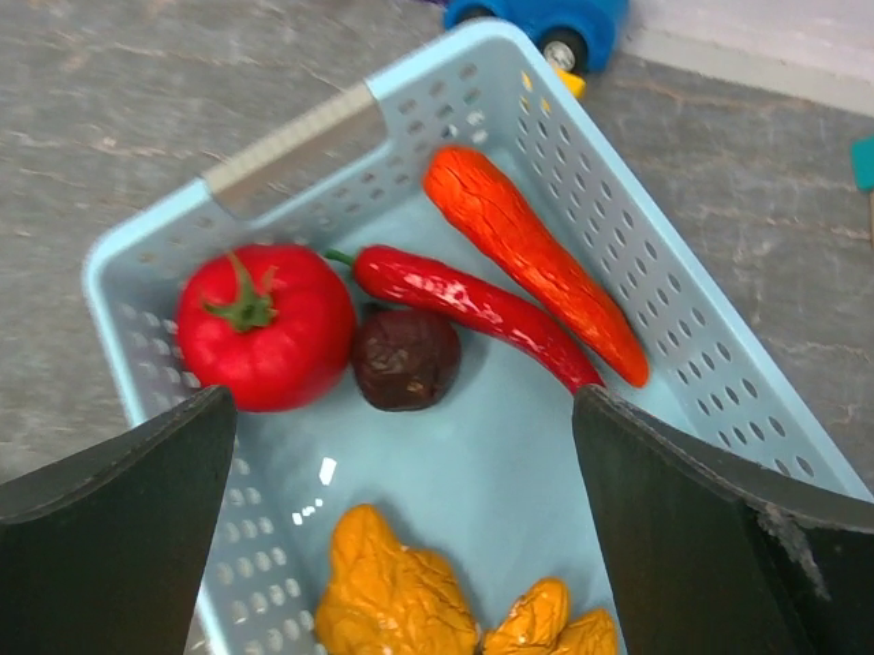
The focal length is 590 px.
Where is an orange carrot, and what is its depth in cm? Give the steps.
Position in the image: (474, 194)
Endpoints: (434, 156), (649, 371)
Span in pixels = √((649 − 434)² + (371 − 156)²) = 304 px
Real span ≈ 14.0 cm
Distance from the camera = focal length × real span / span in pixels = 590 × 14.0 / 304 = 27.2 cm
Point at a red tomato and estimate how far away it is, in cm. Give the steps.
Position in the image: (265, 303)
Endpoints: (179, 328), (354, 328)
Span in pixels = 354 − 179 = 175 px
Real span ≈ 7.6 cm
Distance from the camera = focal length × real span / span in pixels = 590 × 7.6 / 175 = 25.6 cm
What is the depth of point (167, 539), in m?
0.107
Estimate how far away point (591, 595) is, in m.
0.255
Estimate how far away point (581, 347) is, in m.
0.279
